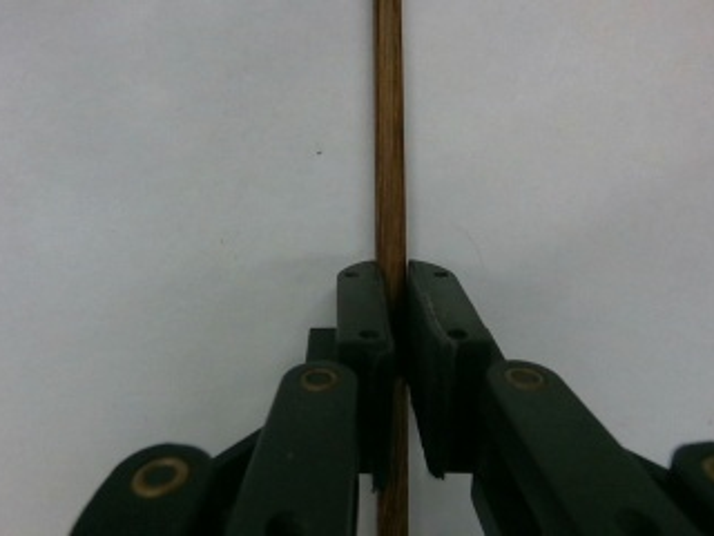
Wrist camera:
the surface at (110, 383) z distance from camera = 10.8 cm.
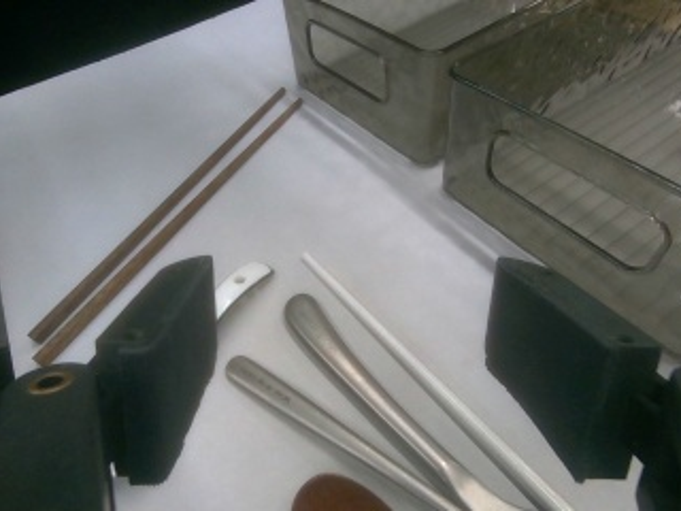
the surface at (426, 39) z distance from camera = 39.3 cm.
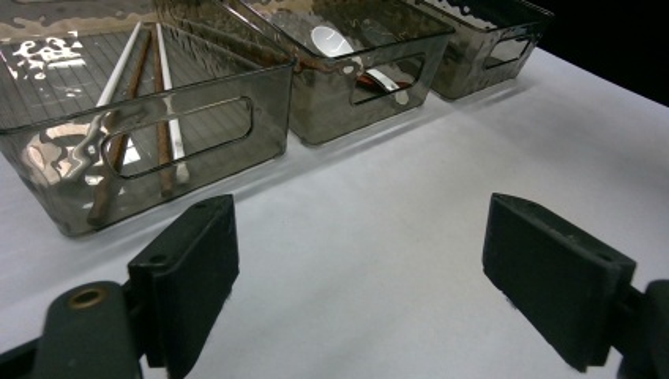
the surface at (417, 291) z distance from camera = 20.3 cm.
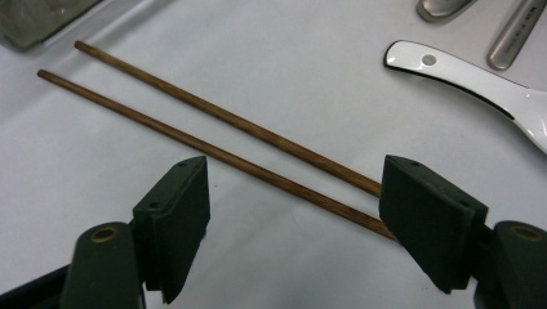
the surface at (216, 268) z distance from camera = 13.3 cm.
